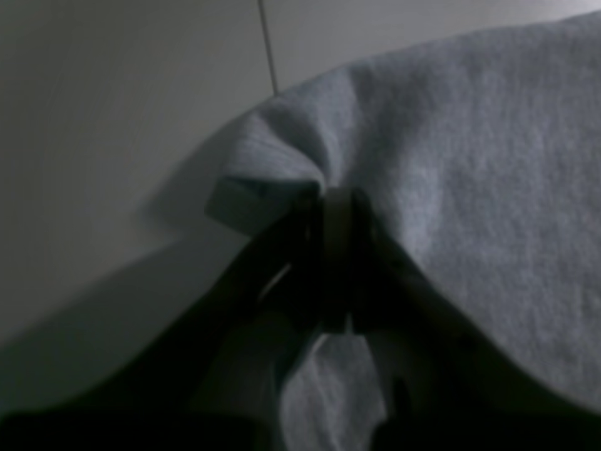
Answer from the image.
- Is the gap between the camera and the point at (x=163, y=190) smaller than 20 centimeters? Answer yes or no.
- Yes.
- How much is the distance from the point at (x=44, y=221) to the point at (x=72, y=383) (centimetres)?
- 5.7 centimeters.
- The point at (x=44, y=221): less than 7 centimeters from camera? Answer yes or no.
- No.
- What's the distance from my viewpoint to the point at (x=72, y=383) (centimetres)?
- 12.3 centimeters.
- Estimate, in the real 3D scene, the distance from the point at (x=422, y=124) to the point at (x=142, y=72). Measure in centimetres.
- 9.7 centimeters.
